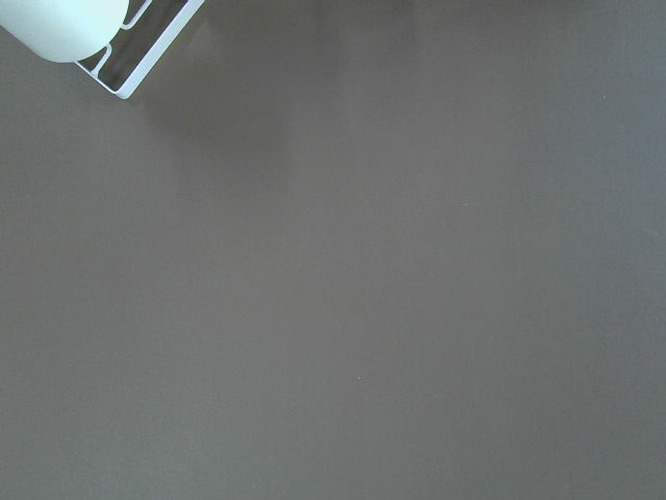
**How far off is the surface at (15,365) from whoever took this picture in mm? Roughly is fine. Return JSON.**
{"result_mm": 373}

**Tell me the distance from the viewpoint to the surface at (196,345). Report lengths in mm. Roughly is fine. Return JSON.**
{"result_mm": 362}

**What distance separates the surface at (504,315) from the camera in mm? Roughly is fine. Return JSON.**
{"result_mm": 346}

**distance from camera to the surface at (578,224) in mm? Roughly is fine. Return JSON.**
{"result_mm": 342}

**How far back from the lens is the surface at (440,170) in mm? Roughly is fine. Return JSON.**
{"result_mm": 350}

**Along the viewing direction, how far away is the surface at (298,322) in mm? Roughly is fine. Return JSON.**
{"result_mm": 357}

**is the surface at (637,374) closer than 800 millimeters to the camera
Return JSON.**
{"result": true}

